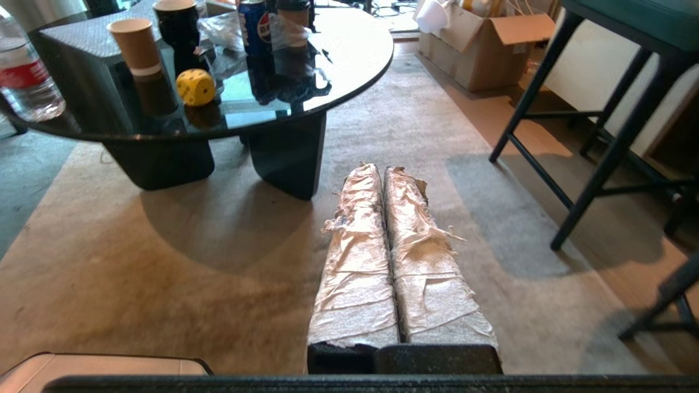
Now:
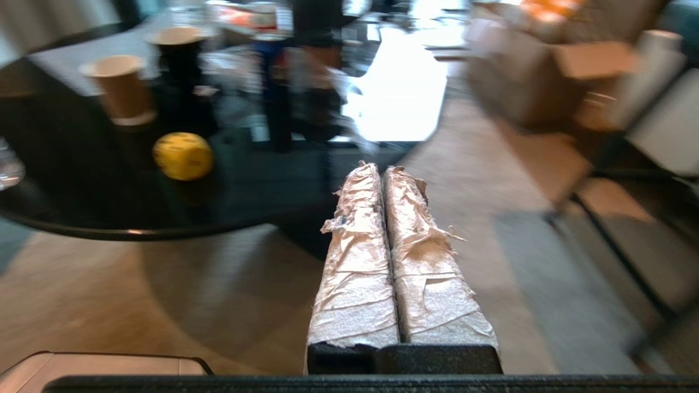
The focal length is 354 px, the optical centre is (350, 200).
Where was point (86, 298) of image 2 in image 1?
[101, 242]
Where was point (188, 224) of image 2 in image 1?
[206, 129]
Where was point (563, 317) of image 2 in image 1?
[502, 227]
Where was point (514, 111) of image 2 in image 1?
[461, 79]
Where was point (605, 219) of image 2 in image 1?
[537, 157]
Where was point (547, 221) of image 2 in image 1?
[491, 162]
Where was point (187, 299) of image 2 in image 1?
[191, 236]
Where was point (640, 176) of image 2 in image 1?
[557, 115]
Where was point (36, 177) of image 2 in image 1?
[74, 111]
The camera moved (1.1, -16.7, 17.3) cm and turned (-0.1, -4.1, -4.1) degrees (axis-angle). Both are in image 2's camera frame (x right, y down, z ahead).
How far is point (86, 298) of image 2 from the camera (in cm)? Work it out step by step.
Match in image 1: (101, 242)
Lens distortion: small
Corrected for the turn = (101, 242) rotated by (0.1, 4.1, 4.1) degrees = (135, 223)
Shift in y = 223 − 298 = -75 px
Pixels from centre = 223 − 200 = 23 px
Depth = (focal length × move down − pixels from centre × move ahead) ÷ shift = (354 × (-16.7) − 23 × 17.3) ÷ (-75) = (-5911.8 − 397.9) ÷ (-75) = -6309.7 ÷ (-75) = 84.1 cm
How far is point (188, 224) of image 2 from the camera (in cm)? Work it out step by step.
Match in image 1: (206, 129)
Lens distortion: small
Corrected for the turn = (206, 129) rotated by (0.1, 4.1, 4.1) degrees = (240, 121)
Shift in y = 121 − 224 = -103 px
Pixels from centre = 121 − 200 = -79 px
Depth = (focal length × move down − pixels from centre × move ahead) ÷ shift = (354 × (-16.7) − (-79) × 17.3) ÷ (-103) = (-5911.8 − (-1366.7)) ÷ (-103) = -4545.1 ÷ (-103) = 44.1 cm
